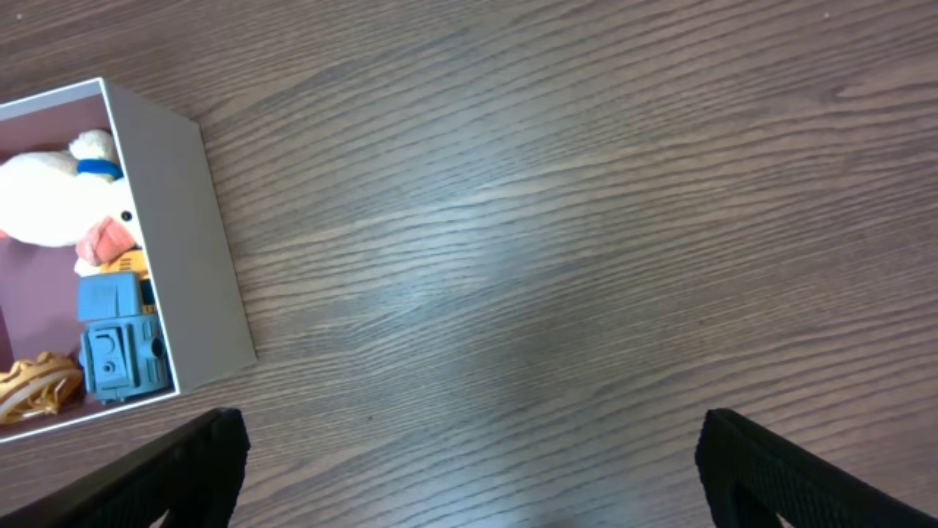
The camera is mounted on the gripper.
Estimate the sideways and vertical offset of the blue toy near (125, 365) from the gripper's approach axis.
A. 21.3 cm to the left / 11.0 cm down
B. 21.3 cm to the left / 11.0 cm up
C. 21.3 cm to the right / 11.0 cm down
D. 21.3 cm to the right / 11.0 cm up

A

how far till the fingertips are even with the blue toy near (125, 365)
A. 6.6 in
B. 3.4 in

A

